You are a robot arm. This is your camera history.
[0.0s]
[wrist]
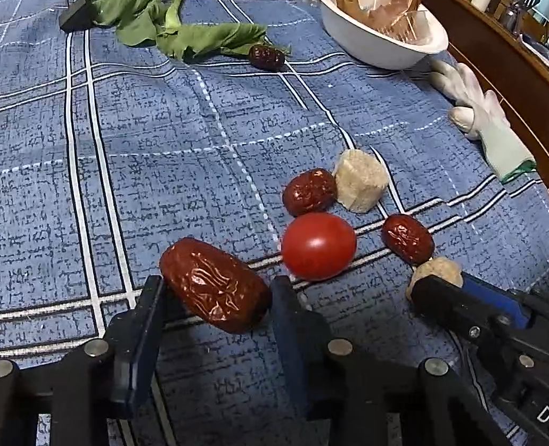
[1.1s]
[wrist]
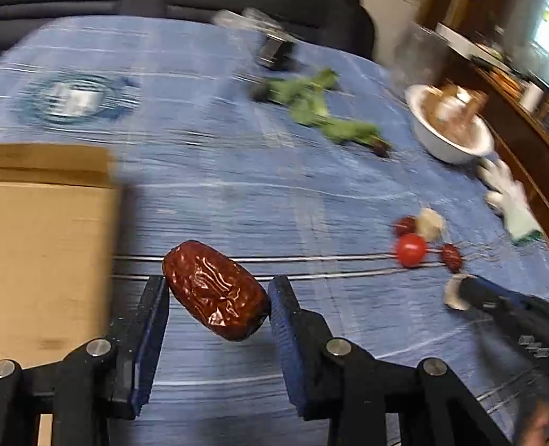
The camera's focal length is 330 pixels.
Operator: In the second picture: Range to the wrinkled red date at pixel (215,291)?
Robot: Its depth is about 111 mm.
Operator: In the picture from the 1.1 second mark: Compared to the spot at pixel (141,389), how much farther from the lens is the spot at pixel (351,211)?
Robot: I'd say 232 mm.
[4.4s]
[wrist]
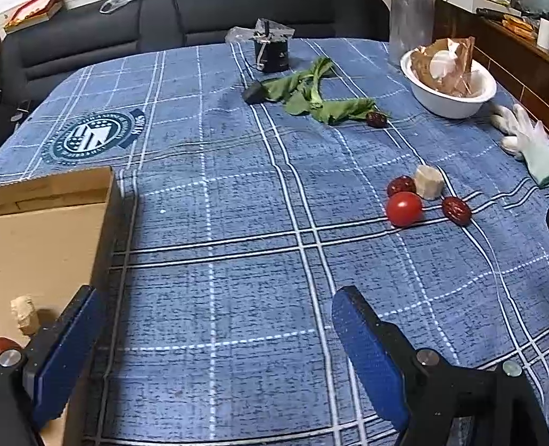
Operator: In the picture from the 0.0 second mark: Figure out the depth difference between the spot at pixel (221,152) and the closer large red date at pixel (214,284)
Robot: Looks like 58 mm.
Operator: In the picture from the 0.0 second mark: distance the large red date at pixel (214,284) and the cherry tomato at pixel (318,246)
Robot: Looks like 44 mm.
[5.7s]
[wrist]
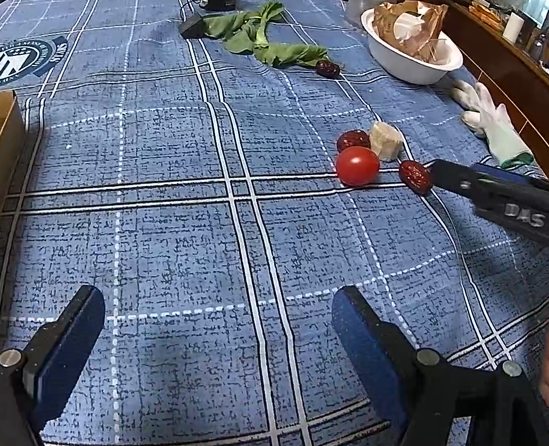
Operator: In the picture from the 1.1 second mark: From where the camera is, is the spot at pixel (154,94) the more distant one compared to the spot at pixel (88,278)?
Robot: yes
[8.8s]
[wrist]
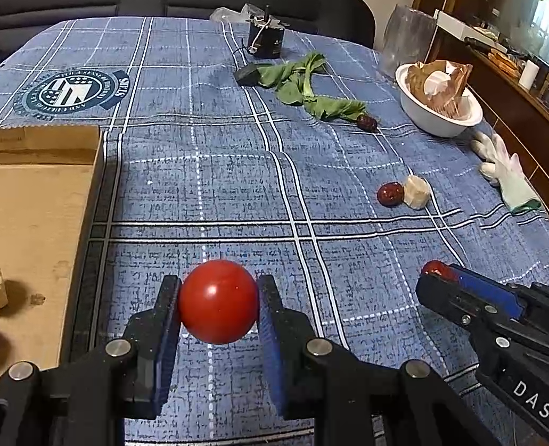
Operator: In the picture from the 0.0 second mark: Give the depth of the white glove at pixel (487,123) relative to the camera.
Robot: The depth is 255 mm.
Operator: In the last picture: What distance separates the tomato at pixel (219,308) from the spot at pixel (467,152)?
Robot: Estimated: 470 mm.
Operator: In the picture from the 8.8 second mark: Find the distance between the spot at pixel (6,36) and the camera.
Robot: Its depth is about 872 mm.
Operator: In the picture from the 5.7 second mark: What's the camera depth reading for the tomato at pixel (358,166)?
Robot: That's 222 mm.
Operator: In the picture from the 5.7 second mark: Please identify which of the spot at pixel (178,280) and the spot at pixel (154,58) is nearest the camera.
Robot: Pretty sure it's the spot at pixel (178,280).
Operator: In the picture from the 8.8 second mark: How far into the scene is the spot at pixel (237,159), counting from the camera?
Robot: Roughly 284 mm.
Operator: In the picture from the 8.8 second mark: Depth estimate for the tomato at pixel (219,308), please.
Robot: 103 mm or so.
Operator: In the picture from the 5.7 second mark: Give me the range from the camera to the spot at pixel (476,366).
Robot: 168 mm.
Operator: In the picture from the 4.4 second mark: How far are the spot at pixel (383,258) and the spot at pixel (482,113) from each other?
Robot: It comes to 350 mm.
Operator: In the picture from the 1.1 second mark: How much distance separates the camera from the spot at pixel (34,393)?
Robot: 56 mm from the camera.
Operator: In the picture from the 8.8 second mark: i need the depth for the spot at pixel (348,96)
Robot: 446 mm, roughly.
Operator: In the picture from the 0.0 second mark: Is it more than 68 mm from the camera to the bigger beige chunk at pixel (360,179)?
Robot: yes
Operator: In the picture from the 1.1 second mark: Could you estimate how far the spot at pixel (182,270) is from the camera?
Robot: Maybe 115 mm.
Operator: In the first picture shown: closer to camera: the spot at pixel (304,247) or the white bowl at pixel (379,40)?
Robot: The spot at pixel (304,247) is the nearer one.
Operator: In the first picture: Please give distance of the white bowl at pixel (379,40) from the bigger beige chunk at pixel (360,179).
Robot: Straight line: 161 mm.
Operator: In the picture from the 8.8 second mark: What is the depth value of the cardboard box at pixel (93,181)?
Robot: It's about 200 mm away.
